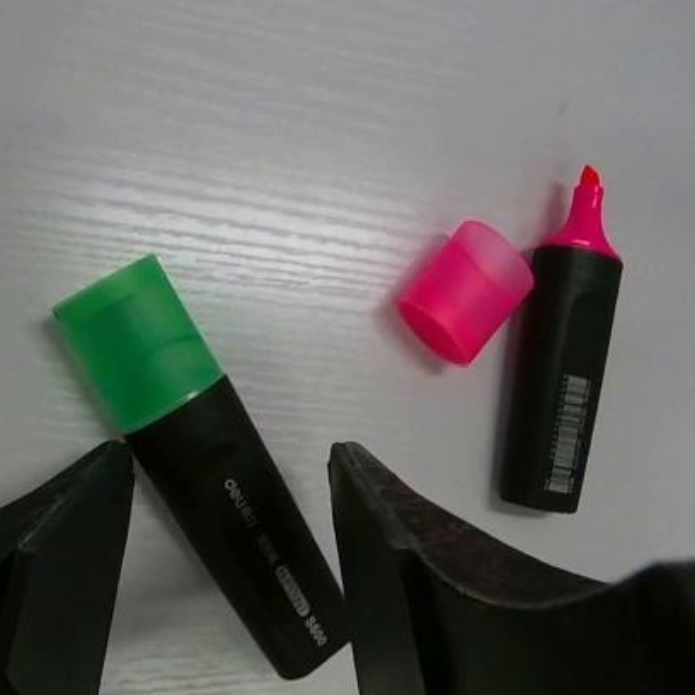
Is the pink-ended marker at 566,329 on the gripper's right or left side?
right
Looking down the gripper's axis, how far ahead of the tips is the pink-ended marker at 566,329 (centimeters)?
4.3 centimeters
Determine whether the gripper is lined up with the white barcode label to a tolerance of 3.9 centimeters. Answer yes or no.
no
How far ahead of your fingertips is the white barcode label, counting only the way the gripper faces (centimeters)?
3.0 centimeters
